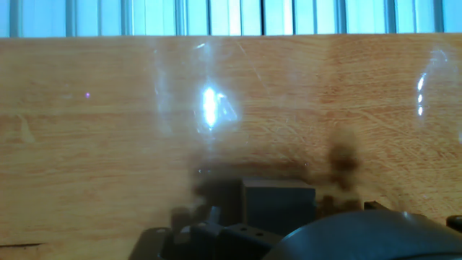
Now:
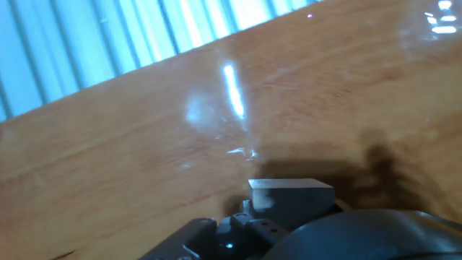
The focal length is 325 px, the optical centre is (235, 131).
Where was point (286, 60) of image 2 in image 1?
[393, 89]
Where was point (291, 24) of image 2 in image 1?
[412, 48]
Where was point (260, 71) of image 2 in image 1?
[358, 92]
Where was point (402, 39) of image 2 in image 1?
out of view
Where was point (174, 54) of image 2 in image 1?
[259, 33]
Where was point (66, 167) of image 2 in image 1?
[69, 128]
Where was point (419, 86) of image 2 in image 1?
out of view
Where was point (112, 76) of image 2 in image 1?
[172, 32]
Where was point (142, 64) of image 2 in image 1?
[215, 31]
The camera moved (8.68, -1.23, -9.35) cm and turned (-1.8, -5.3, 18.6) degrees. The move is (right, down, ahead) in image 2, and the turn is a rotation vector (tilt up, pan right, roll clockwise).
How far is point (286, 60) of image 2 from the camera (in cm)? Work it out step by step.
Match in image 1: (393, 89)
Lens distortion: small
With the camera's turn undone = (393, 89) rotated by (1.8, 5.3, -18.6) degrees = (408, 20)
Shift in x = 408 - 286 = 122 px
Pixels from centre = 408 - 235 = 173 px
Depth = (focal length * move right - pixels from centre * move ahead) / shift = (325 * 8.68 - 173 * (-9.35)) / 122 = (2821 - (-1617.55)) / 122 = 4438.55 / 122 = 36.4 cm
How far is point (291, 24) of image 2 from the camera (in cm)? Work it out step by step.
Match in image 1: (412, 48)
Lens distortion: small
With the camera's turn undone = (412, 48) rotated by (1.8, 5.3, -18.6) degrees = (414, -28)
Shift in x = 414 - 291 = 123 px
Pixels from centre = 414 - 235 = 179 px
Depth = (focal length * move right - pixels from centre * move ahead) / shift = (325 * 8.68 - 179 * (-9.35)) / 123 = (2821 - (-1673.65)) / 123 = 4494.65 / 123 = 36.5 cm
